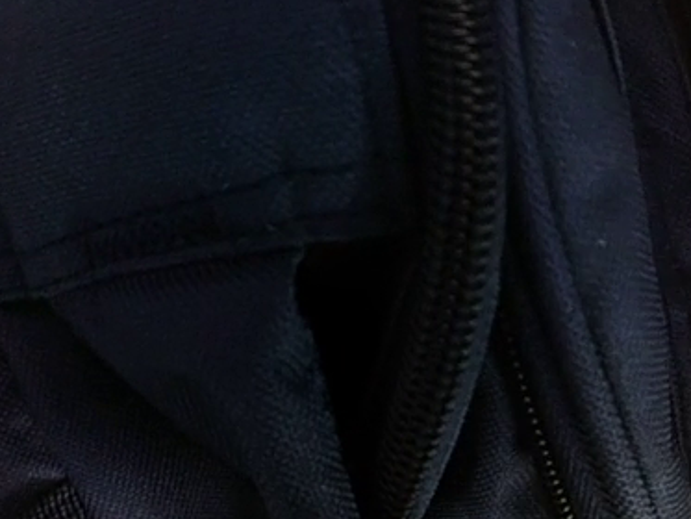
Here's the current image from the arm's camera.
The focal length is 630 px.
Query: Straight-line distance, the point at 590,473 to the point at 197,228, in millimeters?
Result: roughly 62 millimeters
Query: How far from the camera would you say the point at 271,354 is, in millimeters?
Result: roughly 75 millimeters
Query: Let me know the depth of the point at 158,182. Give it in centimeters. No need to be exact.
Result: roughly 8 centimeters
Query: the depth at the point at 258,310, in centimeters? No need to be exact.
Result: roughly 8 centimeters
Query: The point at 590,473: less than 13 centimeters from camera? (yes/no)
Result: yes
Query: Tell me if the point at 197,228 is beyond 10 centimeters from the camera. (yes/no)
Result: no
